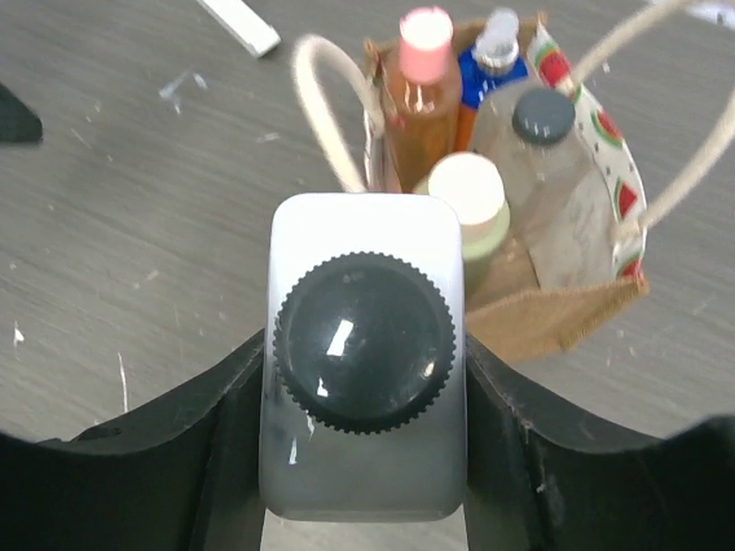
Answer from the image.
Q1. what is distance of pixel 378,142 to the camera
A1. 36.4cm

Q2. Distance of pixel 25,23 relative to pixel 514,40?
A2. 55.3cm

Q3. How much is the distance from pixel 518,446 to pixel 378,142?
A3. 31.1cm

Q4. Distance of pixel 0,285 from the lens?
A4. 47.2cm

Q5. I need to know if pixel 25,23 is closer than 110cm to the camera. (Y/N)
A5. Y

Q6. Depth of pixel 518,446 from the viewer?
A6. 7.8cm

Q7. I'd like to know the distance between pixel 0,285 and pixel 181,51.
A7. 29.9cm

